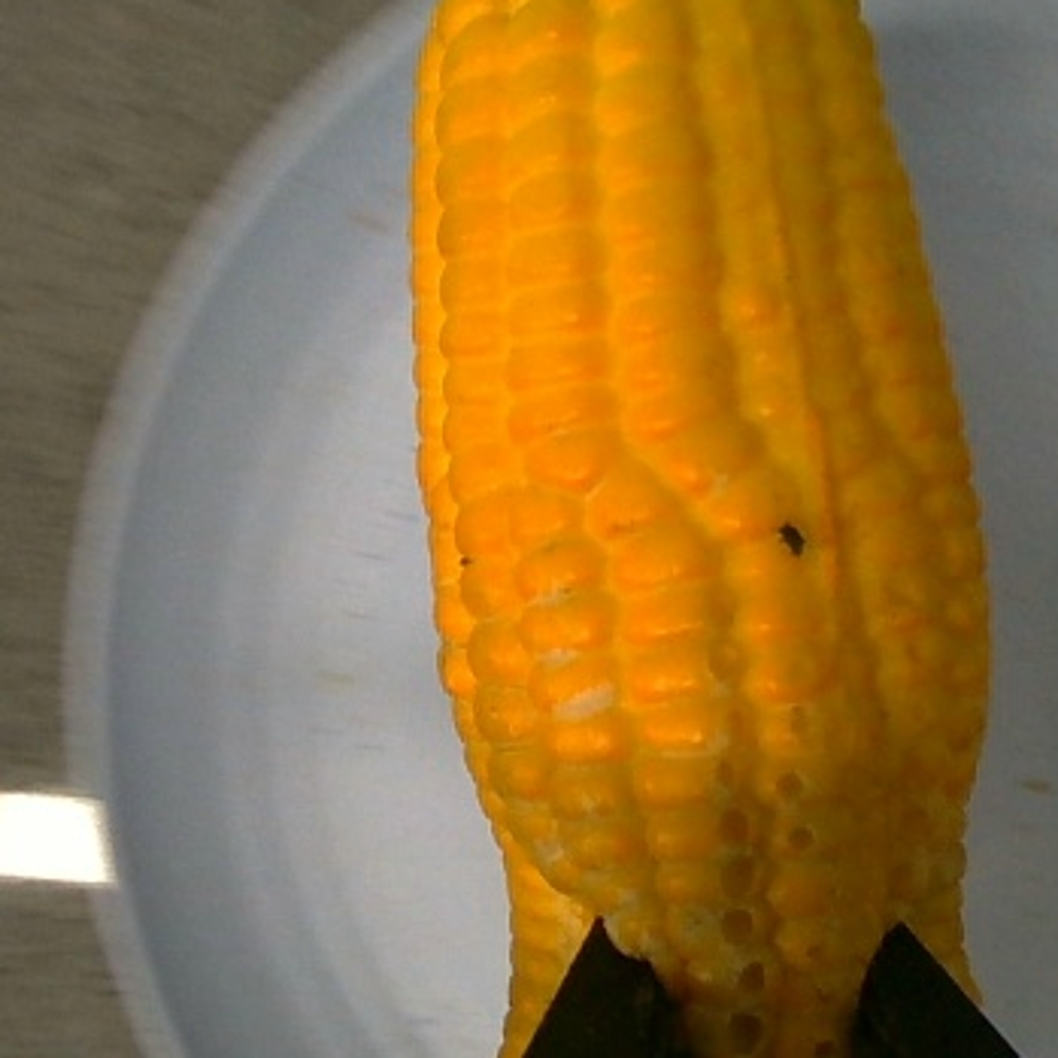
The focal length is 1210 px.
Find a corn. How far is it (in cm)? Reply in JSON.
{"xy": [698, 465], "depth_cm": 8.6}
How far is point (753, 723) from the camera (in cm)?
8.4
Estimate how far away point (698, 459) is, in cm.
8.6
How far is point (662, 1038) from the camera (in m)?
0.084
